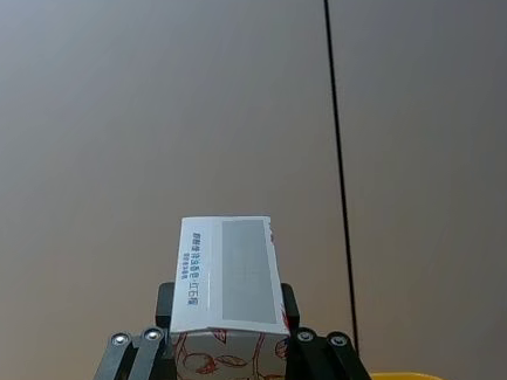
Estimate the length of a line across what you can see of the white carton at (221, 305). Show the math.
Physical size ≈ 3.5 cm
Opposite edges: (172, 306), (282, 305)
Size in pixels = √((282 − 172)² + (306 − 305)²) = 110 px
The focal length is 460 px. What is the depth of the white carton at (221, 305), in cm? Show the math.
Distance = focal length × physical size / size in pixels = 460 × 3.5 / 110 = 14.6 cm
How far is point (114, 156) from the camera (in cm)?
43.4
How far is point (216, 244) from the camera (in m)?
0.164
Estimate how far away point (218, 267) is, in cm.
15.7
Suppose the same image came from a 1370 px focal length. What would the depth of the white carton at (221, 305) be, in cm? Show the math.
Distance = focal length × physical size / size in pixels = 1370 × 3.5 / 110 = 43.6 cm
